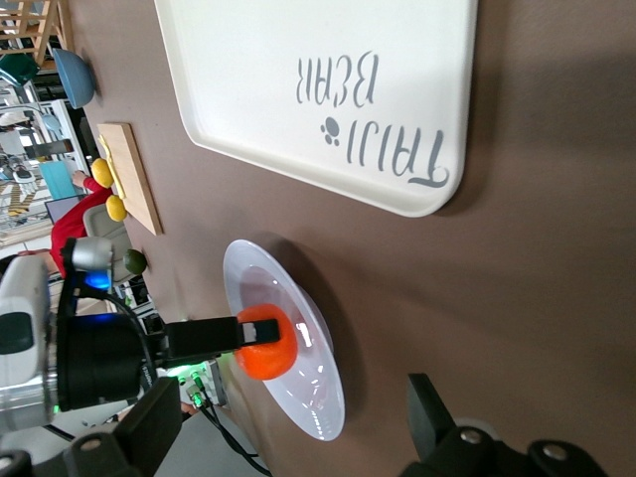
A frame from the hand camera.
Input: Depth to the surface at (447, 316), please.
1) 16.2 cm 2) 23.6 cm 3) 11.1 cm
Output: 2
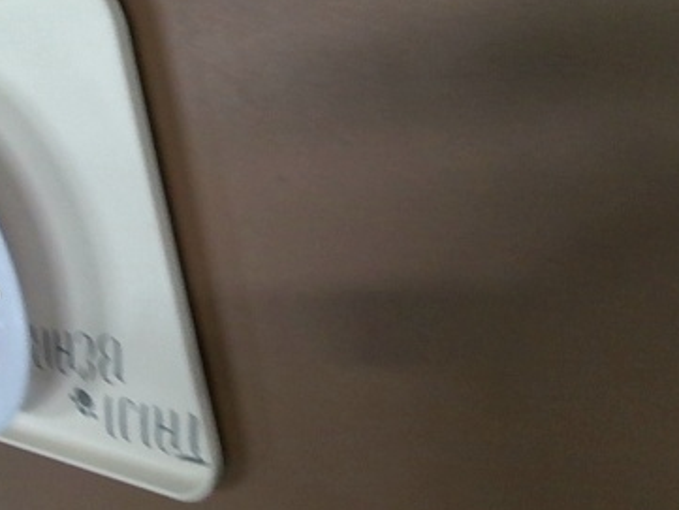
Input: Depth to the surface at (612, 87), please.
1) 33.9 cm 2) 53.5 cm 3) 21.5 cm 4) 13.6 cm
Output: 3
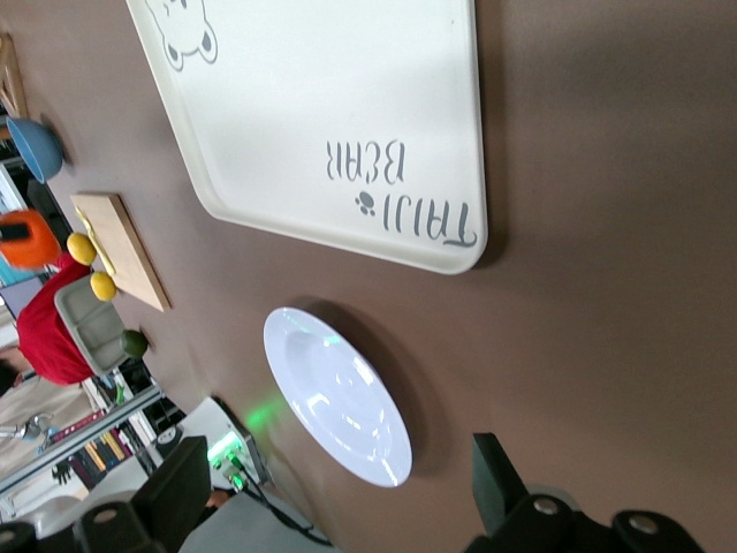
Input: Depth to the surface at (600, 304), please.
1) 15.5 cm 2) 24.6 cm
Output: 2
